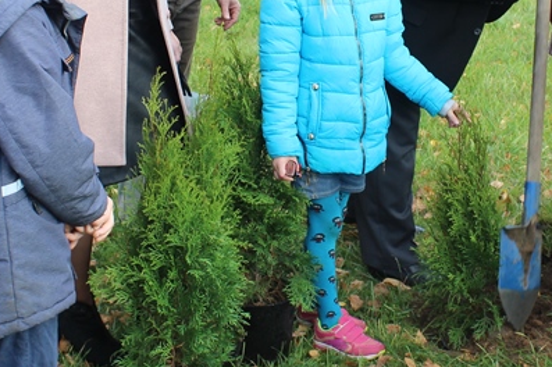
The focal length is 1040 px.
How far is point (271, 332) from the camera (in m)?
3.58
